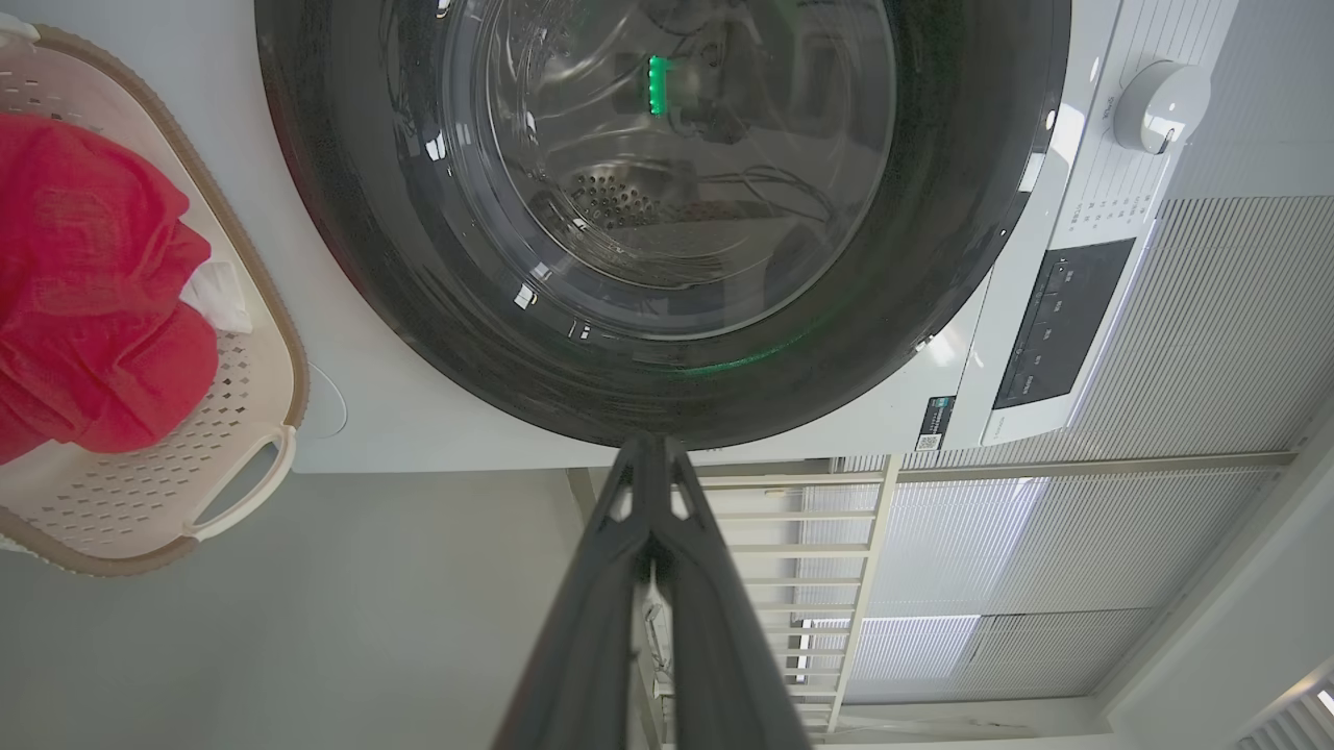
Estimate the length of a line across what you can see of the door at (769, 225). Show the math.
Actual size: about 46.7 cm
Opposite edges: (316, 225), (1015, 225)
Apparent size = 1015 - 316 = 699 px
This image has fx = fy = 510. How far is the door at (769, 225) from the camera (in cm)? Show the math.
Distance = focal length * actual size / apparent size = 510 * 46.7 / 699 = 34.1 cm
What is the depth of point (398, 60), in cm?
29.6
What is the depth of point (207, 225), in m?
0.359
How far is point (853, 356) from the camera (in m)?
0.387
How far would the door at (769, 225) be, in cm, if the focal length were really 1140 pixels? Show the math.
Distance = focal length * actual size / apparent size = 1140 * 46.7 / 699 = 76.2 cm
